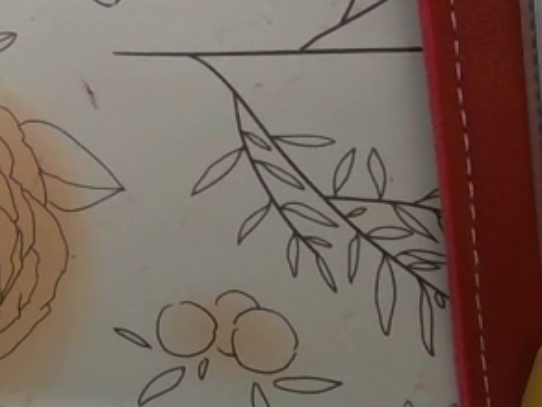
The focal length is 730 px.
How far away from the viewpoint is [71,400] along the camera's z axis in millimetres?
104

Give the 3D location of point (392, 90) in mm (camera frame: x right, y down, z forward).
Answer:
(16, -15, 97)

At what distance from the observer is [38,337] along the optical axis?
10.2 centimetres

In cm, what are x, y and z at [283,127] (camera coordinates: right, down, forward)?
(0.1, -1.0, 9.7)

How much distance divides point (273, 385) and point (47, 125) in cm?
4.7

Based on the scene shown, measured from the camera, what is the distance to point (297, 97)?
0.096 m

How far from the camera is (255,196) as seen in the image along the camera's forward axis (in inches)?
3.89

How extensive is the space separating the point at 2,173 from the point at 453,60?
0.061 meters

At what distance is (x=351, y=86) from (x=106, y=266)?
4.1 cm

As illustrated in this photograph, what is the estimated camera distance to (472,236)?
0.324 feet

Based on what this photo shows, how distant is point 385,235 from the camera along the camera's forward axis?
0.101m

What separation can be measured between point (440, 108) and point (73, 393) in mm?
63

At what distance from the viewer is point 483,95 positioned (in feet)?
0.310

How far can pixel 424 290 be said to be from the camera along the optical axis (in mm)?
103

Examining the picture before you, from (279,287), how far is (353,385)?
0.017 metres

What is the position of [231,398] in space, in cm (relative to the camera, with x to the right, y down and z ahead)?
(-0.6, 2.7, 10.5)

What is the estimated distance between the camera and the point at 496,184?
97 millimetres
